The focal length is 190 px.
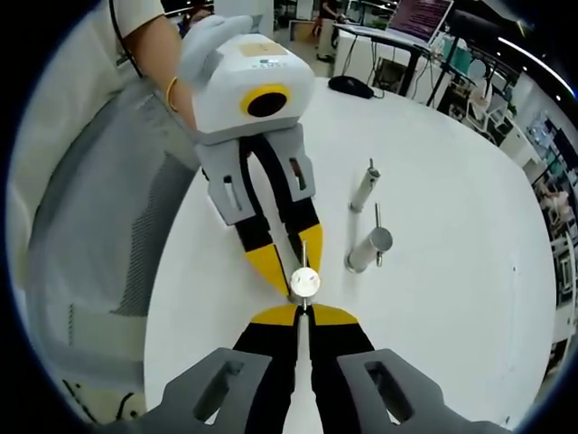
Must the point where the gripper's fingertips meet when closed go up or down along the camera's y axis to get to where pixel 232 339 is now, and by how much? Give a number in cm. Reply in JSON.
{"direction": "down", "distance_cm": 5.0}

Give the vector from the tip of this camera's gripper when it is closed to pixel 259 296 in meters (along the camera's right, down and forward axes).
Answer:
(-0.041, 0.010, 0.045)

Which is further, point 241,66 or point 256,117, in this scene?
point 256,117

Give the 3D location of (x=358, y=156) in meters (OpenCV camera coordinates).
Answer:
(0.089, -0.094, 0.262)

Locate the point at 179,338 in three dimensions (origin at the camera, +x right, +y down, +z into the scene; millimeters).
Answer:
(-123, 121, 141)

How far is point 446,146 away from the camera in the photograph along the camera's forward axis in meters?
0.31

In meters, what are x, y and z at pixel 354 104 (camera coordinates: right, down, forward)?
(0.120, -0.248, 0.343)

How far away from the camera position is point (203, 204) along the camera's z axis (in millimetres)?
213

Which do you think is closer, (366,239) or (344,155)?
(366,239)

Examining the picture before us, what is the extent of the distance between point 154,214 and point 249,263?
0.17 meters

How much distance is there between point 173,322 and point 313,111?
386 mm

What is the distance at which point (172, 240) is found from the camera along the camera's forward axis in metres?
0.19

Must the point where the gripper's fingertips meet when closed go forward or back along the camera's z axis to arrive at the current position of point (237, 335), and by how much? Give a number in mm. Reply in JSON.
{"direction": "forward", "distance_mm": 25}

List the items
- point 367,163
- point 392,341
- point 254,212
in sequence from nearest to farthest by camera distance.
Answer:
point 254,212 → point 392,341 → point 367,163

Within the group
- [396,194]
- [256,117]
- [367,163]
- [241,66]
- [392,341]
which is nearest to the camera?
[241,66]

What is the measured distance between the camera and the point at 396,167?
0.26 meters

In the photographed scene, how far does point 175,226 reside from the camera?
0.649ft

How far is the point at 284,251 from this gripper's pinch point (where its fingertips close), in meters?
0.08

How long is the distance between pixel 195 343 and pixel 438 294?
0.27m

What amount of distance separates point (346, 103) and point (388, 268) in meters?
0.34

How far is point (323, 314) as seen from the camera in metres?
0.10

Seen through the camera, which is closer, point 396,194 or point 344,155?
point 396,194

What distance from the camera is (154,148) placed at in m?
0.21

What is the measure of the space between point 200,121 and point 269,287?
151mm

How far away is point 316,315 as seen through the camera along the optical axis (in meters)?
0.10

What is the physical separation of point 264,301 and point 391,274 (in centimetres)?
13.5

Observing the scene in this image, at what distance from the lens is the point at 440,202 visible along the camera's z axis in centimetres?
23.4
